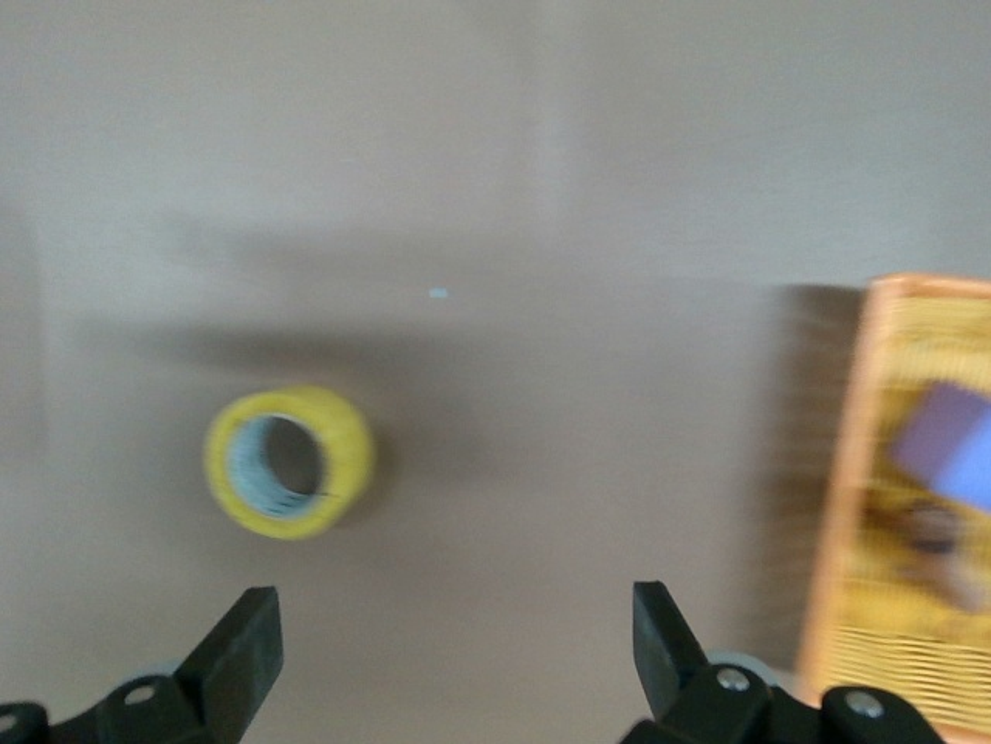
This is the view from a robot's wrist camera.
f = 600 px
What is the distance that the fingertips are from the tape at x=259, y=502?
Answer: Approximately 34.8 centimetres.
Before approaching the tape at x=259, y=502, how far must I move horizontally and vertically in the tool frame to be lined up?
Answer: 17.2 centimetres left, 7.4 centimetres down.
